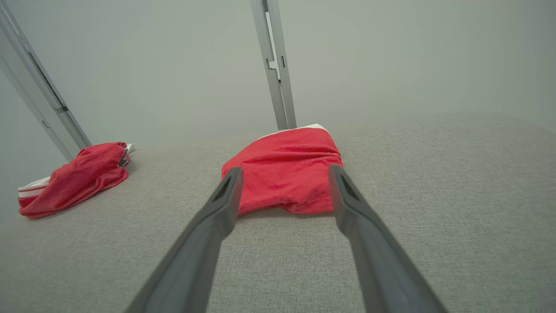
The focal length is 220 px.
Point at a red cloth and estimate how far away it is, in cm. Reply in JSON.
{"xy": [91, 174], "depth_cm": 38.5}
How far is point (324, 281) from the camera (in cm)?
19.5
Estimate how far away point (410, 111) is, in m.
0.716
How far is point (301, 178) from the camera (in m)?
0.262
